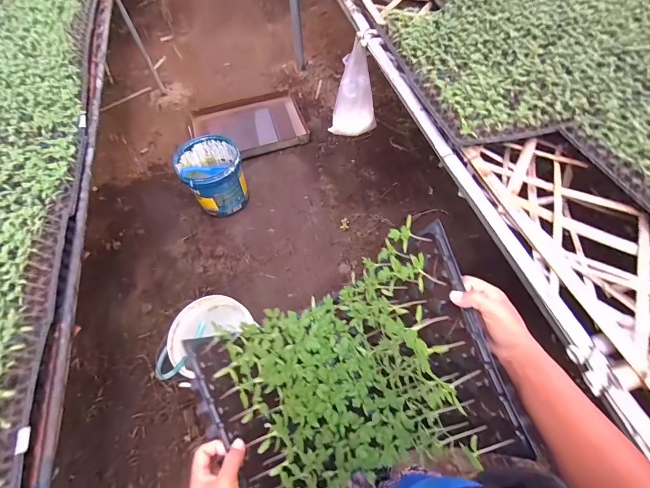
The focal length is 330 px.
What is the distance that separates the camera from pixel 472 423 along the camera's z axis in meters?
0.42

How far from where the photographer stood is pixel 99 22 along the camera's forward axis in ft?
4.01

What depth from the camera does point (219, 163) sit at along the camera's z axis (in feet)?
5.64

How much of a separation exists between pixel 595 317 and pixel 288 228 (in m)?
1.35

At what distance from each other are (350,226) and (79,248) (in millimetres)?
1208

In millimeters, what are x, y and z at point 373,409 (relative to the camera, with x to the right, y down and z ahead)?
(79, 270, 531)

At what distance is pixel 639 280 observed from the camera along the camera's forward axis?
632 mm

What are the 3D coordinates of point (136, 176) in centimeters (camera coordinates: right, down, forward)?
(-110.9, -39.8, 191.6)

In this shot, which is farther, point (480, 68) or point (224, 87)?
point (224, 87)

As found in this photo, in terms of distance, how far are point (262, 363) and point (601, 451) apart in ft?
1.36

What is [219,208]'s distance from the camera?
166.6cm

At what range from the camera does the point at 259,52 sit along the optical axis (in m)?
2.41

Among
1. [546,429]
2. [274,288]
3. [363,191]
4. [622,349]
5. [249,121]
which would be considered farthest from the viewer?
[249,121]

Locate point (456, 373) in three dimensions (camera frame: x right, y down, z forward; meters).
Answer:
(0.174, 0.171, 0.430)

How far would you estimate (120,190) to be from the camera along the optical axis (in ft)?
6.09

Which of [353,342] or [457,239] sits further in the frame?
[457,239]

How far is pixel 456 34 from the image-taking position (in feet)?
3.21

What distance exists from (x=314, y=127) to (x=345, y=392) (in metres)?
1.84

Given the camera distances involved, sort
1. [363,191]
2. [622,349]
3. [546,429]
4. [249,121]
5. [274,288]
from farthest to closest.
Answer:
[249,121] → [363,191] → [274,288] → [622,349] → [546,429]

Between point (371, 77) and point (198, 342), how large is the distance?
2143 mm

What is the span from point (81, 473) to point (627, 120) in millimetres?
2058

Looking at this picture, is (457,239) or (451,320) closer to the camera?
(451,320)

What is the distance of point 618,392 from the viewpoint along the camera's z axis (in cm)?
53.2
